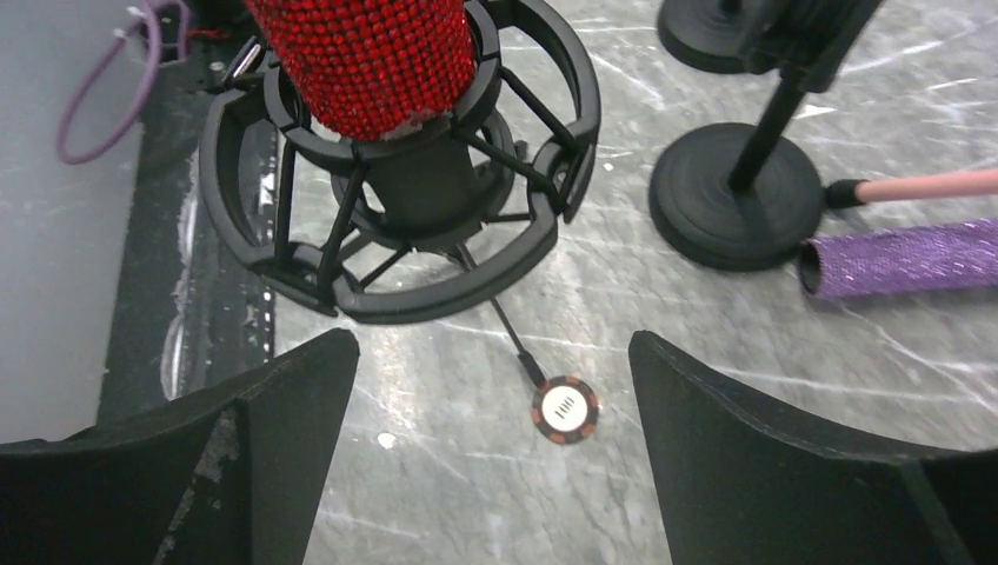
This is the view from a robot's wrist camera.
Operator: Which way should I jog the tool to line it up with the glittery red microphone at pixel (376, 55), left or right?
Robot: For the glittery red microphone at pixel (376, 55), it's left.
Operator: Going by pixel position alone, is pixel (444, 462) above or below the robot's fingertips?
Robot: Pixel (444, 462) appears below the robot's fingertips in the photo.
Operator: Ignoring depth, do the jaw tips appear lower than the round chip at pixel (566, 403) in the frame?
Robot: No.
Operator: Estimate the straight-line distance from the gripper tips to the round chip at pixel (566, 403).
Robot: Distance is 6.8 in.
